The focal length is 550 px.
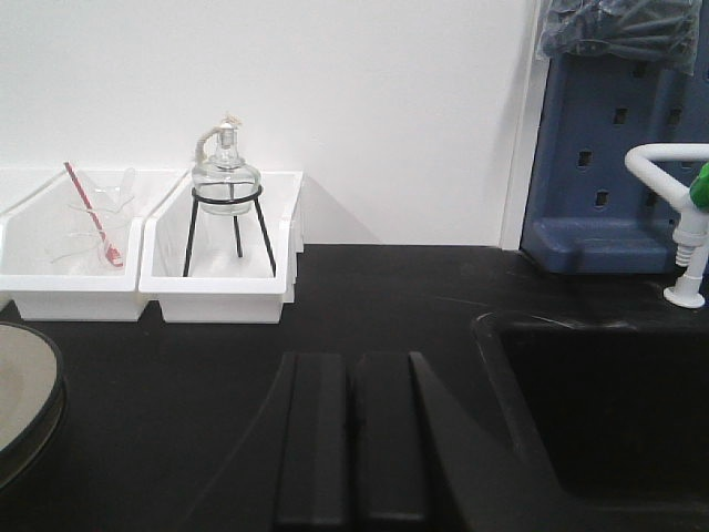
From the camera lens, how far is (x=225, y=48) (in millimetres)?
693

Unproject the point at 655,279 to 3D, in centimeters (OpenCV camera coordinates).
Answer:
(38.6, 3.9, 71.7)

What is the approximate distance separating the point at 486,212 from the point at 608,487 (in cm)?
39.7

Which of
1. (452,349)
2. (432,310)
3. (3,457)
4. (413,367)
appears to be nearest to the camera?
(413,367)

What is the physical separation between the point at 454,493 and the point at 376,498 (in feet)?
0.038

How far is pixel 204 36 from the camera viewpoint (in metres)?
0.687

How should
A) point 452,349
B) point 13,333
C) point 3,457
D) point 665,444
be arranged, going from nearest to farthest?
point 3,457
point 13,333
point 452,349
point 665,444

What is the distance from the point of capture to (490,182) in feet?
2.537

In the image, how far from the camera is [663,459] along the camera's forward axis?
2.322 ft

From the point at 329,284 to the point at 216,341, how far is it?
0.565 feet

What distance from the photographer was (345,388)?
3.93 inches

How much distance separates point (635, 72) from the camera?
68.2 centimetres

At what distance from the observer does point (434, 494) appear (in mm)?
78

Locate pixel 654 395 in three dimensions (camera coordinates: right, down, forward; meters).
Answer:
(0.355, 0.174, 0.664)

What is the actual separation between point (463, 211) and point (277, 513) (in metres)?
0.746

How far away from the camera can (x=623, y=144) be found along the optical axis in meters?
0.724

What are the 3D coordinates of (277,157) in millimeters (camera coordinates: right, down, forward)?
(-109, -126, 757)

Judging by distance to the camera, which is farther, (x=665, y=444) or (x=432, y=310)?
(x=665, y=444)

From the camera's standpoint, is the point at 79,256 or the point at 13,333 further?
the point at 79,256

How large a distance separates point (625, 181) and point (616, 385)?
0.897 ft

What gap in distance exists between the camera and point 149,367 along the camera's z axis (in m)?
0.552

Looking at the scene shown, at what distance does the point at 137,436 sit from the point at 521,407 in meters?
0.340
